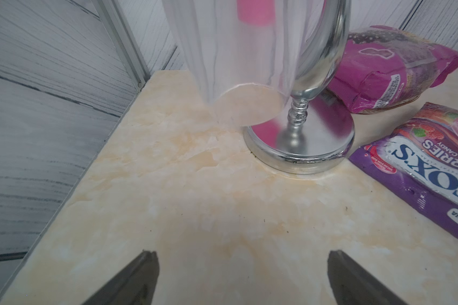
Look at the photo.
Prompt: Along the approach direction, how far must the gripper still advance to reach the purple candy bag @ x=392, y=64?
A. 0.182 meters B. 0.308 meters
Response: A

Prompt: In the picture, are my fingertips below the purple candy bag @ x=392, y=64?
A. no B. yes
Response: B

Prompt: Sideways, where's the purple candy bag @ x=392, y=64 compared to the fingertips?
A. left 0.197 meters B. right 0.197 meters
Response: B

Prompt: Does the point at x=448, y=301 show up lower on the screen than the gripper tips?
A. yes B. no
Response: A

